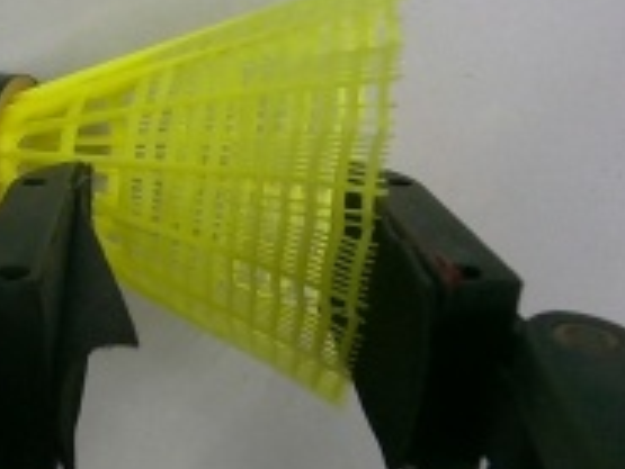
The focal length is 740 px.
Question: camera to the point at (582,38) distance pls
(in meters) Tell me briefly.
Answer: In camera coordinates, the point at (582,38) has a depth of 0.155 m.

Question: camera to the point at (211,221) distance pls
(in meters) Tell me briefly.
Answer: In camera coordinates, the point at (211,221) has a depth of 0.098 m.

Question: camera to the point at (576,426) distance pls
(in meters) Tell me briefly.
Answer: In camera coordinates, the point at (576,426) has a depth of 0.070 m.

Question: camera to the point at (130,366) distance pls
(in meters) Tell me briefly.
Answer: In camera coordinates, the point at (130,366) has a depth of 0.144 m.

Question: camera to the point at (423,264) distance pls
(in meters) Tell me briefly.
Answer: In camera coordinates, the point at (423,264) has a depth of 0.086 m.

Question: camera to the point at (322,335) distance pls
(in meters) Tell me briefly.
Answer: In camera coordinates, the point at (322,335) has a depth of 0.100 m.

